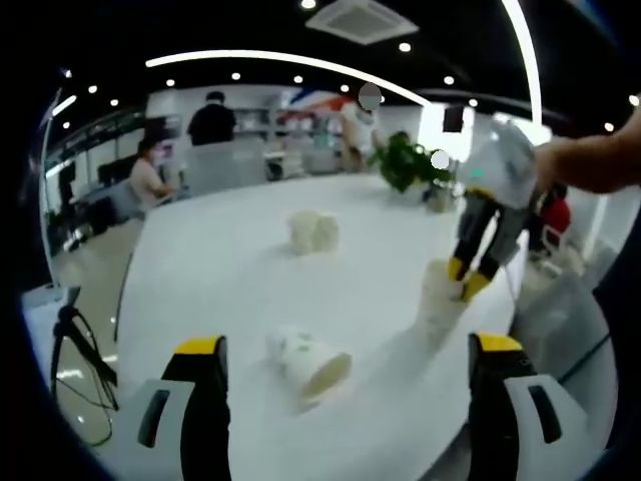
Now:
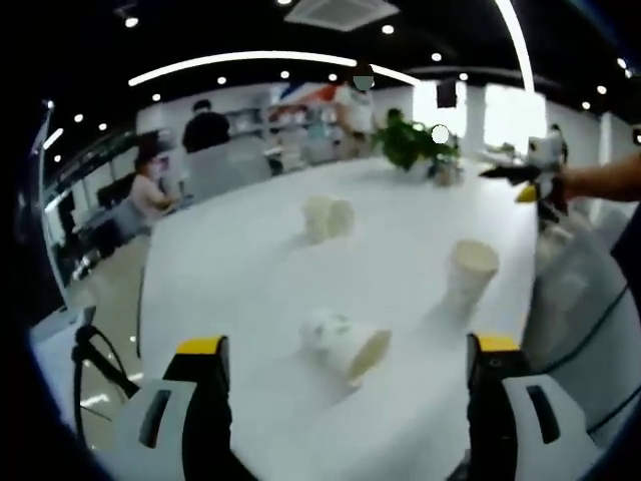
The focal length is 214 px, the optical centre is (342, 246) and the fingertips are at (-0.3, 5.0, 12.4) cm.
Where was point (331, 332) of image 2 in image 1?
[292, 348]
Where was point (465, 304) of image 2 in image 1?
[432, 333]
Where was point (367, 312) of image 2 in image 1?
[335, 331]
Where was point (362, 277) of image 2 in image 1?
[336, 295]
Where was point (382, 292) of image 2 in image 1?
[352, 313]
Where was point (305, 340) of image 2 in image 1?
[271, 351]
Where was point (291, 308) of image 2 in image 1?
[264, 317]
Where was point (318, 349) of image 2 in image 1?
[280, 362]
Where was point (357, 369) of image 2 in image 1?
[315, 387]
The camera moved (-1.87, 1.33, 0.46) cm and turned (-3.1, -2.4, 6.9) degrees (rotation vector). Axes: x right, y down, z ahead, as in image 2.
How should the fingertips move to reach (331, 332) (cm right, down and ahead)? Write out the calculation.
In image 1: (292, 348)
Lens distortion: too large to triangulate
Estimated depth ~ 20.9 cm
Right of the camera ~ -1.1 cm
Down from the camera ~ 8.8 cm
From the fingertips = (right, down, depth) - fingertips = (-1.1, 8.8, 20.9) - (-0.3, 5.0, 12.4) = (-0.8, 3.8, 8.5) cm
If I closed now, would that point be between the fingertips? no
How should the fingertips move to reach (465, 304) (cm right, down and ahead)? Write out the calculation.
In image 1: (432, 333)
Lens distortion: too large to triangulate
Estimated depth ~ 24.6 cm
Right of the camera ~ 16.5 cm
Down from the camera ~ 7.7 cm
From the fingertips = (right, down, depth) - fingertips = (16.5, 7.7, 24.6) - (-0.3, 5.0, 12.4) = (16.8, 2.7, 12.2) cm
If I closed now, would that point be between the fingertips? no
